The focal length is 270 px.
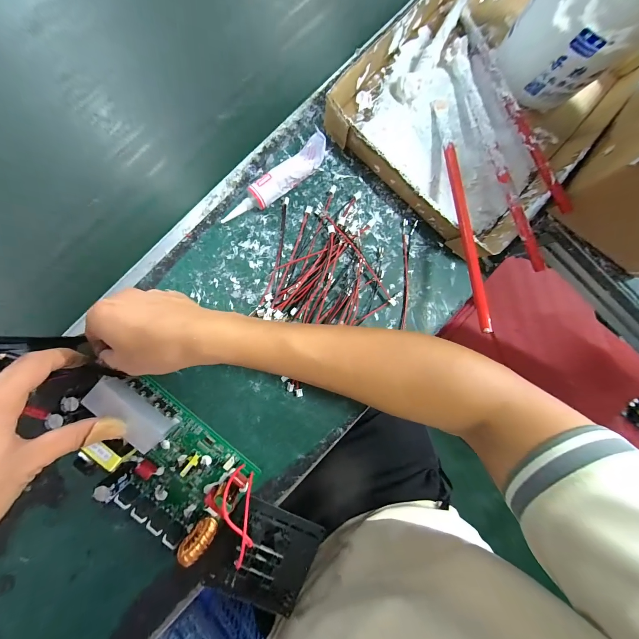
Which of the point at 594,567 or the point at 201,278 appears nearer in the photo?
the point at 594,567

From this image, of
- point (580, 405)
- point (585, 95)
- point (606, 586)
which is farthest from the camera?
point (580, 405)

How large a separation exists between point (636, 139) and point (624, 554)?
1.100 feet

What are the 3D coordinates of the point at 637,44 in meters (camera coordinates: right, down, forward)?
(0.292, -0.253, 0.248)

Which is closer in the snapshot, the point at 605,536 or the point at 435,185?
the point at 605,536

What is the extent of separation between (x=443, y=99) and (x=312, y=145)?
0.547 feet

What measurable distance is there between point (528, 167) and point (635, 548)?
36.2cm

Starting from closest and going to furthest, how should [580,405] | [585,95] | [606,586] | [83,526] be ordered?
1. [606,586]
2. [83,526]
3. [585,95]
4. [580,405]

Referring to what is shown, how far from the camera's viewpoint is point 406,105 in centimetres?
30.5

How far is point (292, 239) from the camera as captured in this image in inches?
11.70

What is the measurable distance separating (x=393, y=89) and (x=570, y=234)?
26.9 cm

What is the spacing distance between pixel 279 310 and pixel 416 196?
186mm

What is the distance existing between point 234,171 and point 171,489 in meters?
0.344

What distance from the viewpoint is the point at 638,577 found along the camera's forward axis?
5.12 inches

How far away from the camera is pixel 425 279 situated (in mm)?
309

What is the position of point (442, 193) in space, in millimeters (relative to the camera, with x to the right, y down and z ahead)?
(140, -143, 306)

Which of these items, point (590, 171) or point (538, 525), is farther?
point (590, 171)

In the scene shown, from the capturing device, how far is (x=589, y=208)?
27.2cm

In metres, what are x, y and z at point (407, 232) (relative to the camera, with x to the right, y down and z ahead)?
(0.100, -0.099, 0.306)

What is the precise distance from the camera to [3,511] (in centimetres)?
16.5

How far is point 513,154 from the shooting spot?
324mm

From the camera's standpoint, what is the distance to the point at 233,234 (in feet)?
0.959

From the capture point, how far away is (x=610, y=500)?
0.144m
